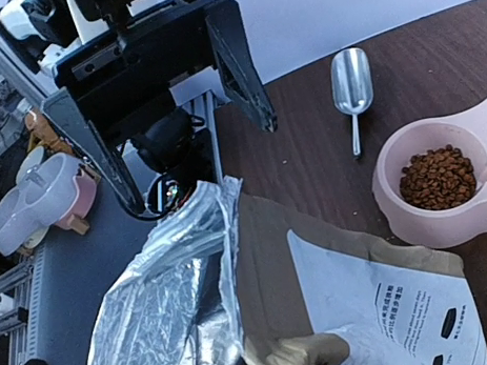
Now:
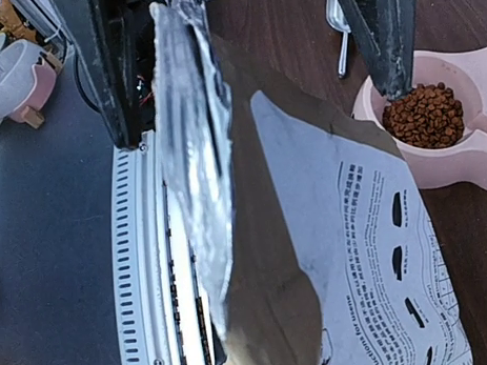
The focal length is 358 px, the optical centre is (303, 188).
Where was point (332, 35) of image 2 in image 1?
[343, 119]
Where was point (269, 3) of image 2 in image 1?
[283, 98]
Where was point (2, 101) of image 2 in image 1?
[48, 210]
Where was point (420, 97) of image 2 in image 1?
[430, 163]
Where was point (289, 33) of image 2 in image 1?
[305, 124]
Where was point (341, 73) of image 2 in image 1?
[356, 153]
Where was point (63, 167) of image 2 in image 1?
[112, 269]
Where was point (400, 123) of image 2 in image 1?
[416, 191]
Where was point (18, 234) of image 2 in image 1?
[73, 331]
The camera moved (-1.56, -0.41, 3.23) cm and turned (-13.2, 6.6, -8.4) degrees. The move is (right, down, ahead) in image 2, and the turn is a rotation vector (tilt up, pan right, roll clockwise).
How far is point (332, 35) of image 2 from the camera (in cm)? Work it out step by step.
Same point in image 1: (343, 119)
Lens distortion: too large to triangulate
Depth ≈ 46.8 cm
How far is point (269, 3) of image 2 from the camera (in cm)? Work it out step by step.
Same point in image 1: (283, 98)
Lens distortion: too large to triangulate
Depth ≈ 51.7 cm
